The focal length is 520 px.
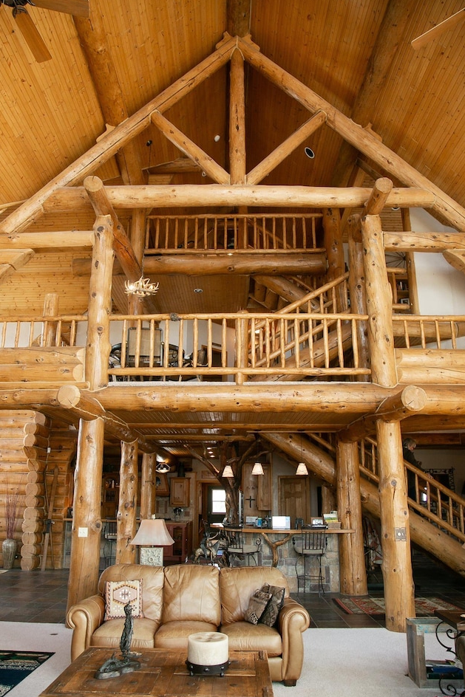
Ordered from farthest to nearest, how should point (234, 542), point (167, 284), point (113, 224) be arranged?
point (167, 284)
point (234, 542)
point (113, 224)

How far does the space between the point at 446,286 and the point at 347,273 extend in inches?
79.4

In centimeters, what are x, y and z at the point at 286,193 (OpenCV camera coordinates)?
(86, -247, 829)

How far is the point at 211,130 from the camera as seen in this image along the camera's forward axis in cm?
1297

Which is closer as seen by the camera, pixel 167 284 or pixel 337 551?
pixel 337 551

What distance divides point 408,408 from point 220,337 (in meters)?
9.72

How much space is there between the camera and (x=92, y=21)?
7630 mm

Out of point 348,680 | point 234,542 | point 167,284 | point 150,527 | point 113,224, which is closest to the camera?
point 348,680

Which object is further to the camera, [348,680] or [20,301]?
[20,301]

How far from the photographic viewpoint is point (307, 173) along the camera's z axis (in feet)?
41.7

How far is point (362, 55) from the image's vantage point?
8.66m

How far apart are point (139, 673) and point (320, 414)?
4.73 meters

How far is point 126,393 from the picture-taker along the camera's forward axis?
719 cm

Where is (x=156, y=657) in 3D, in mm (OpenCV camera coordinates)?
(-601, 2441, 4117)

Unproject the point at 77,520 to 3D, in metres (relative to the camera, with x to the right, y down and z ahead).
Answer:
(-2.09, 2.33, 7.03)

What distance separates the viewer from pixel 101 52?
26.2 ft

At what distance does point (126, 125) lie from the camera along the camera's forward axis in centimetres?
900

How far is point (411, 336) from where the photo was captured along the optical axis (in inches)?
400

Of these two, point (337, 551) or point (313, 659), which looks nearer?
point (313, 659)

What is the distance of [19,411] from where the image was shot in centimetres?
1256

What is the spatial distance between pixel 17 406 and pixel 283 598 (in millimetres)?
4488

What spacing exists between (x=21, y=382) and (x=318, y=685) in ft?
17.1

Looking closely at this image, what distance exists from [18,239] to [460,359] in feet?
22.6
